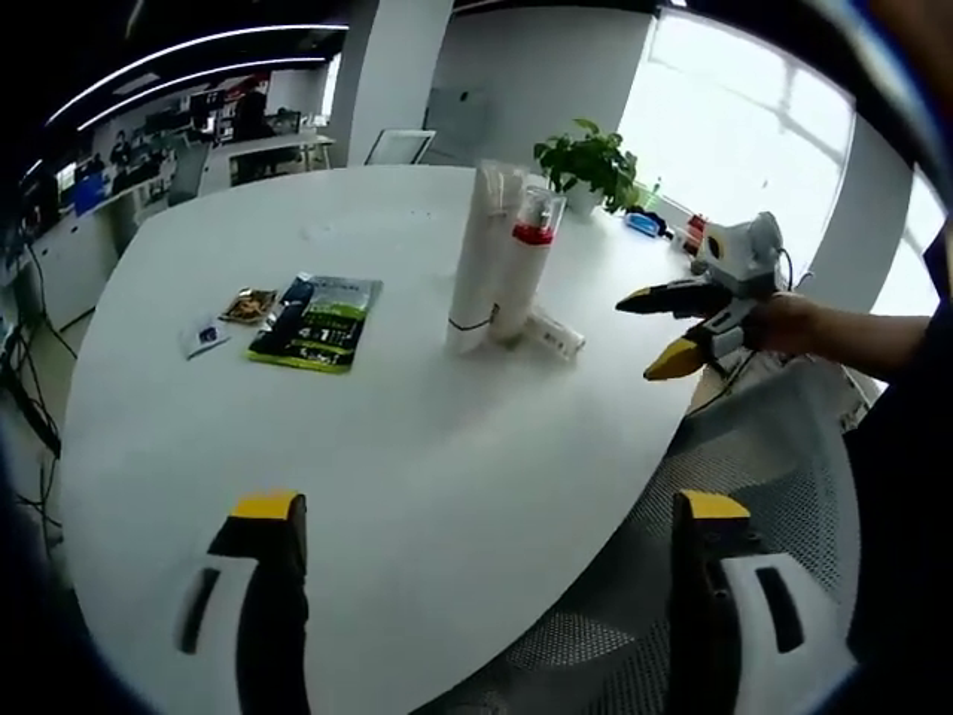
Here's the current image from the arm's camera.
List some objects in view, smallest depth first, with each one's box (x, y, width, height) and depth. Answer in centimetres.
- small white packet: [524, 305, 61, 57], 35.0 cm
- green potted plant: [533, 119, 106, 97], 82.7 cm
- blue object: [624, 213, 36, 24], 110.0 cm
- red bottle: [685, 214, 22, 42], 110.6 cm

